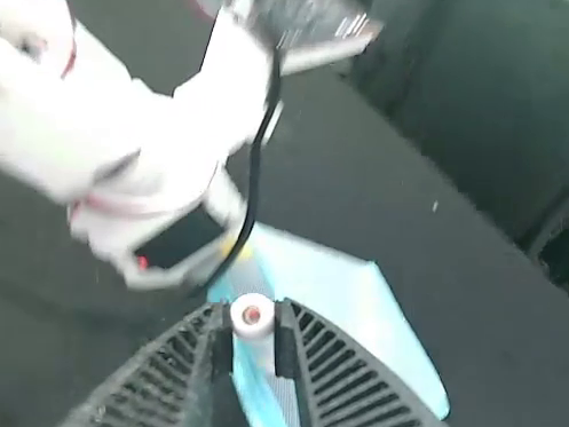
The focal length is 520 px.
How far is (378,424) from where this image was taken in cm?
8.8

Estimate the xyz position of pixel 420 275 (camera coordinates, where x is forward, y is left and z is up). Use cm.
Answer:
(44.2, -11.7, -5.3)

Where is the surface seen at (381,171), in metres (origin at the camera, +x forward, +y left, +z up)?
(0.525, -0.099, 0.043)

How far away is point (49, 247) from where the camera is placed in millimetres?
352

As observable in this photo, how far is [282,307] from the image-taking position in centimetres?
12.9

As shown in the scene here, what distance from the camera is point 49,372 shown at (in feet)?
0.978

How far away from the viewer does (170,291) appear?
35.7cm

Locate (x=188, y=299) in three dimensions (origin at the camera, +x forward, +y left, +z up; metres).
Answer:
(0.358, 0.067, -0.060)

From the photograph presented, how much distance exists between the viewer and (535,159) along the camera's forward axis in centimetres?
71.8

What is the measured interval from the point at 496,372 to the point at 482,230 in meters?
0.158

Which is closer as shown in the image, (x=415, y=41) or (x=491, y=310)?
(x=491, y=310)

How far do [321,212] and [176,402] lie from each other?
37.1cm

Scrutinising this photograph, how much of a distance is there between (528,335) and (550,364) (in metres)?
0.027

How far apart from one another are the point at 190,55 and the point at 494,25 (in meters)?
0.385

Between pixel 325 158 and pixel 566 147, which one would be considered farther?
pixel 566 147

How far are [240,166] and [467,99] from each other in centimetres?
41.0

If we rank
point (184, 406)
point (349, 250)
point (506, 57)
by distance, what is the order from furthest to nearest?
point (506, 57)
point (349, 250)
point (184, 406)

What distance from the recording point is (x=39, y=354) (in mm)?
303

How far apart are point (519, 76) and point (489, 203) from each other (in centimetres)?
19.9

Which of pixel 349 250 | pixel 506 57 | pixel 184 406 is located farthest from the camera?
pixel 506 57

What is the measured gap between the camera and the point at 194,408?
93 millimetres

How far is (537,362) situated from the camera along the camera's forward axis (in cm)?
41.7

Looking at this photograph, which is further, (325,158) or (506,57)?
(506,57)
